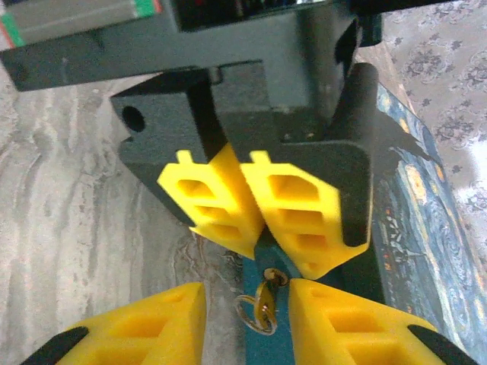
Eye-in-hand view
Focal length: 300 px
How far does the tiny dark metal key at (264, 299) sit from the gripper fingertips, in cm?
0.5
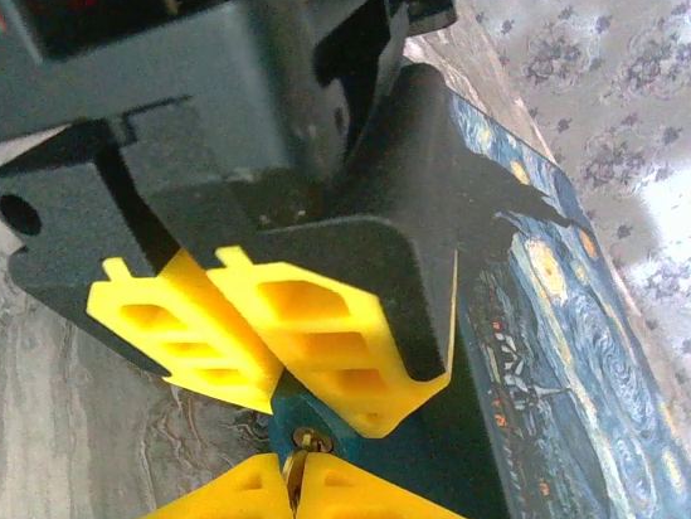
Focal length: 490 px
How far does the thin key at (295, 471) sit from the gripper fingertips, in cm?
1.1
